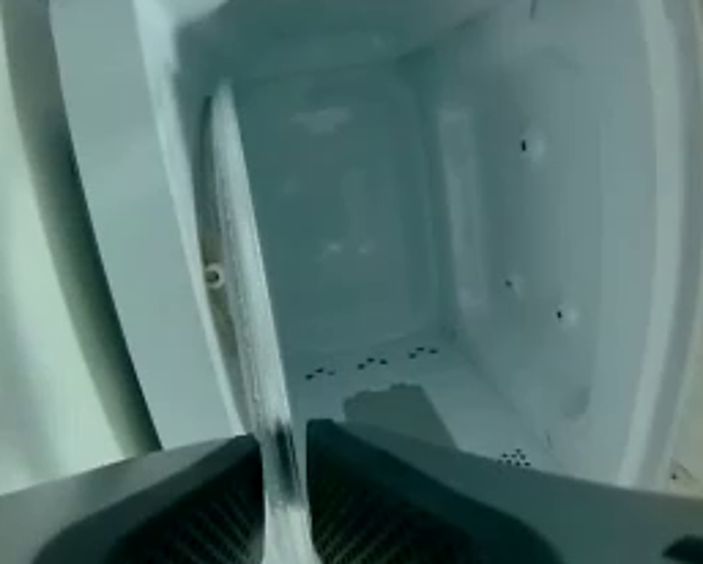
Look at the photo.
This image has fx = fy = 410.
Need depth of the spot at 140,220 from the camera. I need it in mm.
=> roughly 113 mm
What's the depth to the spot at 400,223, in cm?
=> roughly 38.0 cm
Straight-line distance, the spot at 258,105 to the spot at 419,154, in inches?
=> roughly 5.9 in
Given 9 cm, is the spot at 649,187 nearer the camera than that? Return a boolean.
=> false
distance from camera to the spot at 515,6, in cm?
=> roughly 19.4 cm
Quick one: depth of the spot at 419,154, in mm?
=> roughly 364 mm
